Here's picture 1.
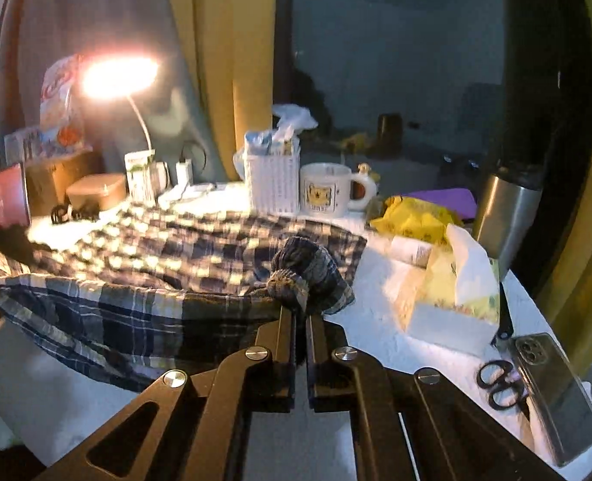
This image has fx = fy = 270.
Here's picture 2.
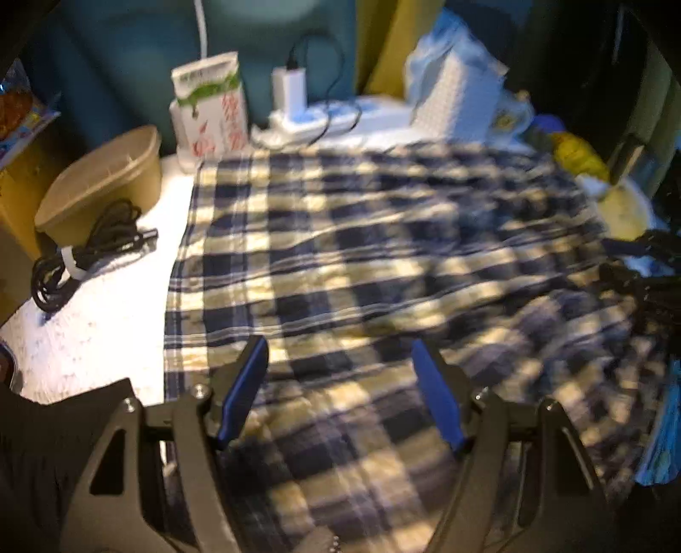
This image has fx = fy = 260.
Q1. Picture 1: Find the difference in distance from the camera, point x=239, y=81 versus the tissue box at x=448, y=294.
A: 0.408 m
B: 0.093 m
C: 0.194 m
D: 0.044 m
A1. C

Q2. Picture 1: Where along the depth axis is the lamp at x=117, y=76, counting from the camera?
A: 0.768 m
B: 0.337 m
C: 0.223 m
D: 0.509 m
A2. B

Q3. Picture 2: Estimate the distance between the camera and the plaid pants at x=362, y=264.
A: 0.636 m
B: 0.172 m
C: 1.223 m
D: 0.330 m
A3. B

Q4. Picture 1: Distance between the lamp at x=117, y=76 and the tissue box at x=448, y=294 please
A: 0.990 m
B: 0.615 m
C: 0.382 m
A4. B

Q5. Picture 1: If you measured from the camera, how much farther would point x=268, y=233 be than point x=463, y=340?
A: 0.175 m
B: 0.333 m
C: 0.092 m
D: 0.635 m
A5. A

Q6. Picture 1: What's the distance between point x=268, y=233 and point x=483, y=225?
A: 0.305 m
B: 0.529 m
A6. A

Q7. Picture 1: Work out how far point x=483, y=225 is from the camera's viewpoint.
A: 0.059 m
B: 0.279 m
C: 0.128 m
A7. B

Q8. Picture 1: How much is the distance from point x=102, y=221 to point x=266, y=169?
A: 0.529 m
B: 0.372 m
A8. B

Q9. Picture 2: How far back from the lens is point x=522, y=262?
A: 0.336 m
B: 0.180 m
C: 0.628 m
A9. B

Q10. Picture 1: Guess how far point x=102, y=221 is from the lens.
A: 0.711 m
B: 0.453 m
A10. B

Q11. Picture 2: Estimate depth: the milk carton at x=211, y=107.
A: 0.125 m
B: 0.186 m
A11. B

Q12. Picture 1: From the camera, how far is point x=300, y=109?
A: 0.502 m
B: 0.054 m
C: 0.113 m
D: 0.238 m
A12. A

